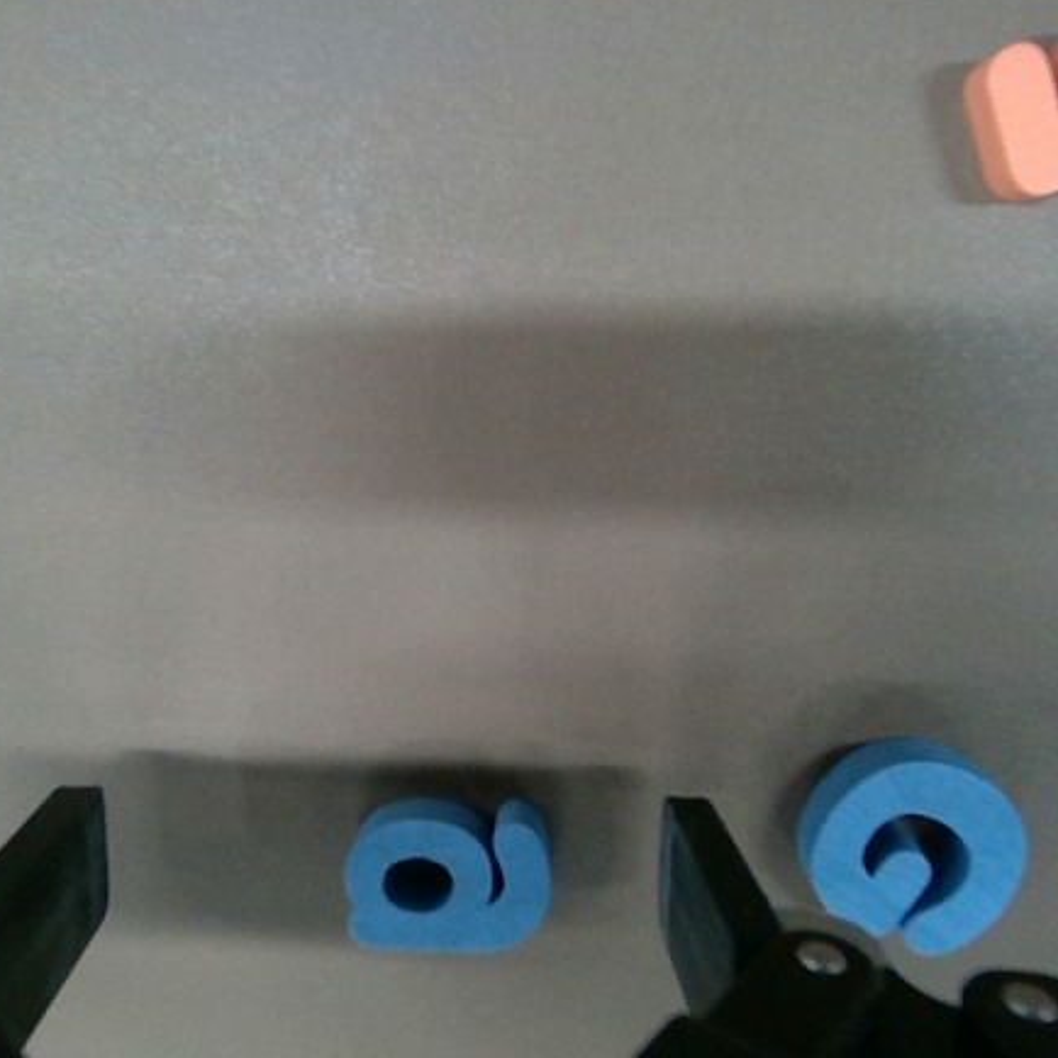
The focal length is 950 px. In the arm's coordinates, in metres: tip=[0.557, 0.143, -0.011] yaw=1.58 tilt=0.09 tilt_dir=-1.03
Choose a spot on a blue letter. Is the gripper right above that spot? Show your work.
Blue letter: pixel (447, 876)
Going straight down, the gripper lands at: (384, 840)
Gap right in the image ≈ 0.012 m
Gap up in the image ≈ -0.003 m
Image right, in the arm's axes = (cos(yaw), sin(yaw)) = (cos(1.58), sin(1.58)) = (-0.009, 1.000)
Image up, in the arm's axes = (-sin(yaw), cos(yaw)) = (-1.000, -0.009)
Move = gap right × image right + gap up × image up = 0.012 × (-0.009, 1.000) + (-0.003) × (-1.000, -0.009) = (0.003, 0.012) m
New position = tip + move = (0.557, 0.143) + (0.003, 0.012) = (0.560, 0.155) m
Length of the move = √(0.003² + 0.012²) = 0.012 m
Lined up (within 0.02 m)? 0.012 < 0.02, so yes
